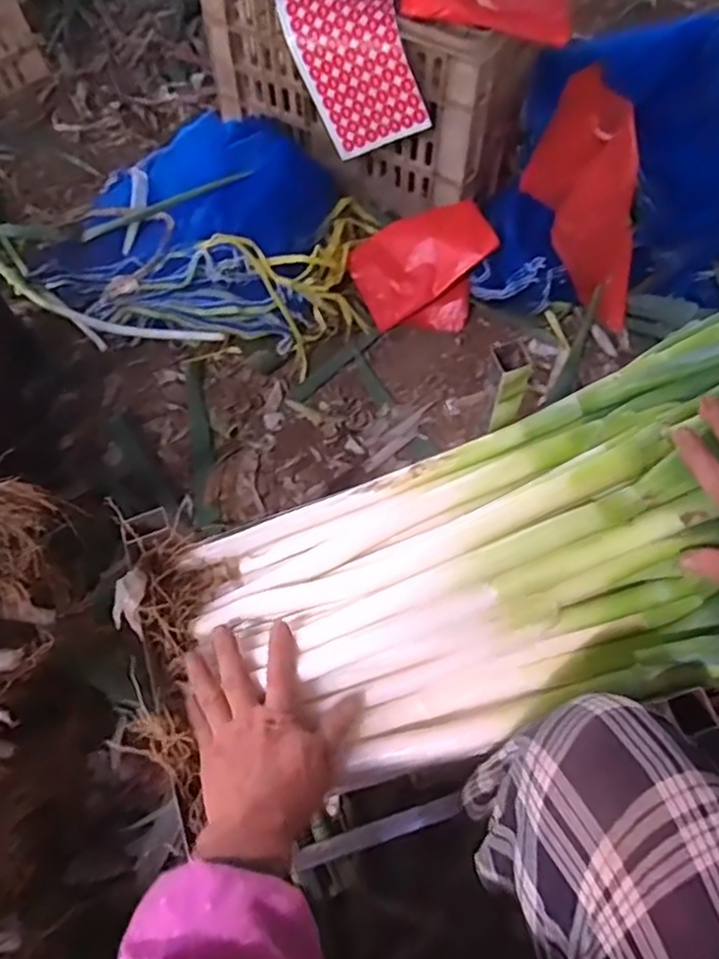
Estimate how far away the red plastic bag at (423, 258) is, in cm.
102.8
